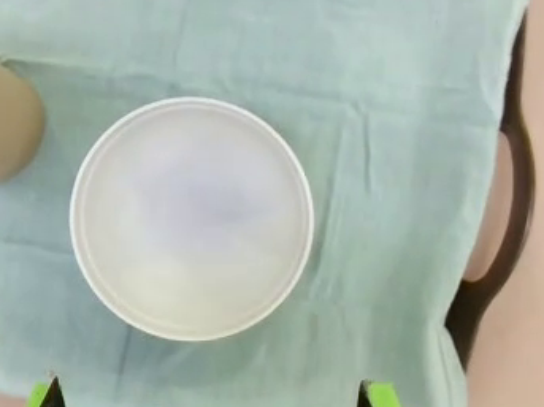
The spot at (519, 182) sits 295mm from the camera.
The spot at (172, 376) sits 304mm from the camera.
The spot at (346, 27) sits 306mm from the camera.
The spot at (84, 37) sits 303mm from the camera.
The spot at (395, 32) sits 306mm from the camera.
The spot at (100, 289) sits 263mm from the camera.
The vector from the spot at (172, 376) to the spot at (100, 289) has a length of 73mm.
